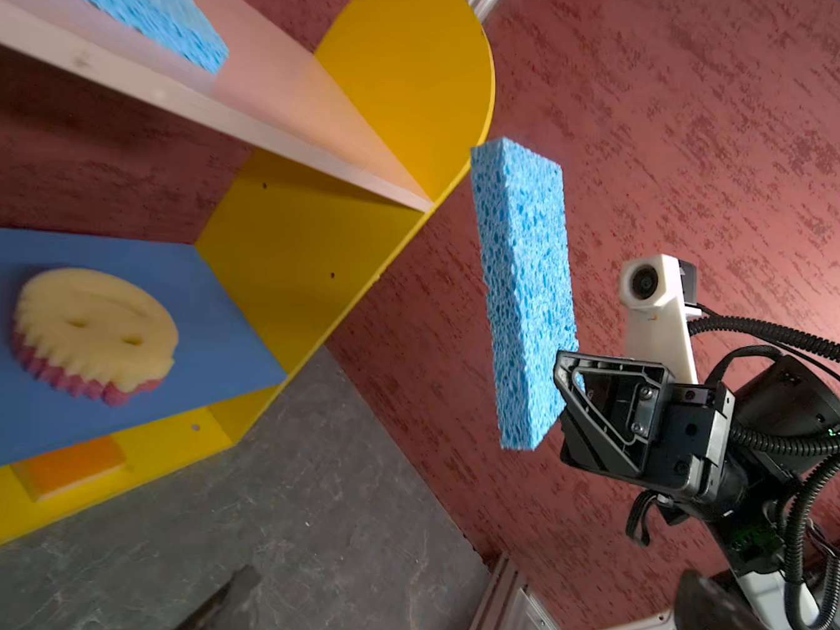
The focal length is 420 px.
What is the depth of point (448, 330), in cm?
83.2
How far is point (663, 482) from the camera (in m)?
0.23
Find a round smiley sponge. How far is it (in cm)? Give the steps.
Location: (96, 335)
Edges: (77, 396), (111, 274)
Apparent size = √((111 - 77)² + (396 - 274)²) = 127 px
Actual size ≈ 10.3 cm
Distance = focal length × actual size / apparent size = 420 × 10.3 / 127 = 34.1 cm
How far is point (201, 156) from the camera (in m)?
0.59
